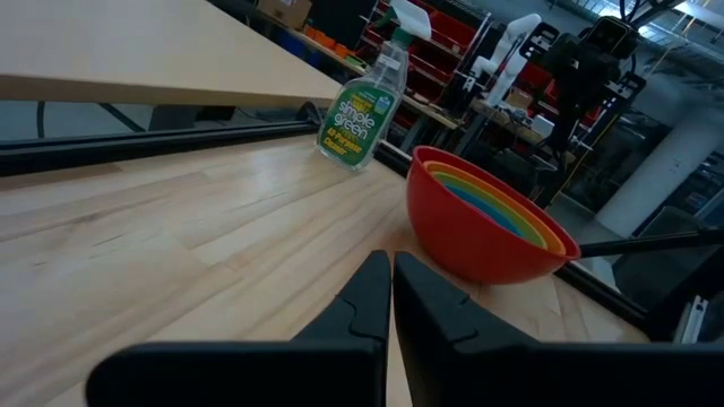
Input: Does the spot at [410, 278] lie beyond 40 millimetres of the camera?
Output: yes
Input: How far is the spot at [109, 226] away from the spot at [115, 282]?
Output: around 62 millimetres
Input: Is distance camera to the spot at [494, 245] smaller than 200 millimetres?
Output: no
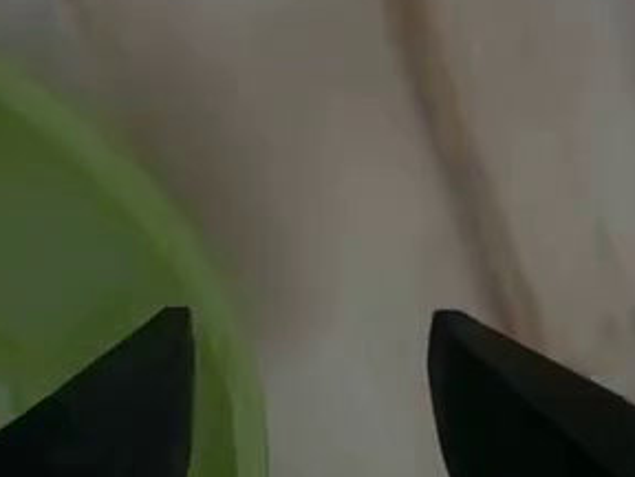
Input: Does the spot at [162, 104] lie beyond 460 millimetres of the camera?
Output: no
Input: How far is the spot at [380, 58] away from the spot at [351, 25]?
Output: around 12 millimetres
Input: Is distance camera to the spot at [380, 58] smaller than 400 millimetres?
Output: yes
